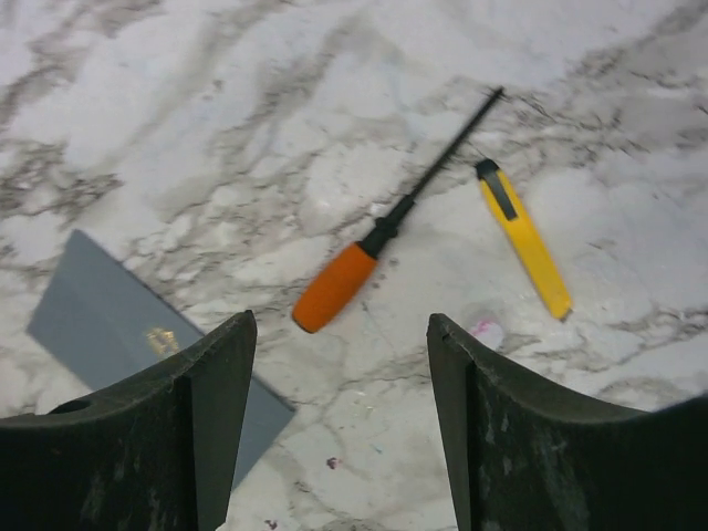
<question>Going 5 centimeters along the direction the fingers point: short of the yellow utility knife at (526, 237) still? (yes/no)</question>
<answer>yes</answer>
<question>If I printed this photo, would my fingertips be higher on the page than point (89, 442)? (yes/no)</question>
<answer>yes</answer>
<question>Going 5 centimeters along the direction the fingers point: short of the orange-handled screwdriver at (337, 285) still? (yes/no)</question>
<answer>yes</answer>
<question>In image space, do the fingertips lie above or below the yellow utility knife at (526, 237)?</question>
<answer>below</answer>
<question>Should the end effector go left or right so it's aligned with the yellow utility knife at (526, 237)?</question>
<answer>right</answer>
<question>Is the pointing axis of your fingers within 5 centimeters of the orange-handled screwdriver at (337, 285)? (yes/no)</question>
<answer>no</answer>
